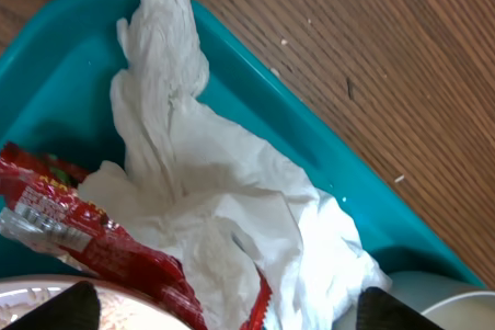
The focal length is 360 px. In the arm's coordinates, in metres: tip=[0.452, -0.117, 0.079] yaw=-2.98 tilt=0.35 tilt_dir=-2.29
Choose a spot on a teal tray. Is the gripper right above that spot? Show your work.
Teal tray: pixel (37, 103)
Spot straight below the gripper: (203, 251)
Offset right in the image ≈ -0.059 m
Offset up in the image ≈ 0.049 m
Image right, in the arm's axes = (cos(yaw), sin(yaw)) = (cos(-2.98), sin(-2.98)) = (-0.987, -0.161)
Image up, in the arm's axes = (-sin(yaw), cos(yaw)) = (0.161, -0.987)
Move = offset right × image right + offset up × image up = -0.059 × (-0.987, -0.161) + 0.049 × (0.161, -0.987) = (0.066, -0.039) m
New position = tip + move = (0.452, -0.117) + (0.066, -0.039) = (0.518, -0.156) m
Distance to move = √(0.066² + (-0.039)²) = 0.077 m
Lined up (within 0.02 m)? 0.077 ≥ 0.02, so no
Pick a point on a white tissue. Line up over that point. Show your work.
White tissue: pixel (213, 200)
Spot straight below the gripper: (203, 251)
Offset right in the image ≈ 0.004 m
Offset up in the image ≈ 0.018 m
Image right, in the arm's axes = (cos(yaw), sin(yaw)) = (cos(-2.98), sin(-2.98)) = (-0.987, -0.161)
Image up, in the arm's axes = (-sin(yaw), cos(yaw)) = (0.161, -0.987)
Move = offset right × image right + offset up × image up = 0.004 × (-0.987, -0.161) + 0.018 × (0.161, -0.987) = (-0.001, -0.018) m
New position = tip + move = (0.452, -0.117) + (-0.001, -0.018) = (0.451, -0.135) m
Distance to move = √((-0.001)² + (-0.018)²) = 0.018 m
Lined up before the move (within 0.02 m)? 0.018 < 0.02, so yes
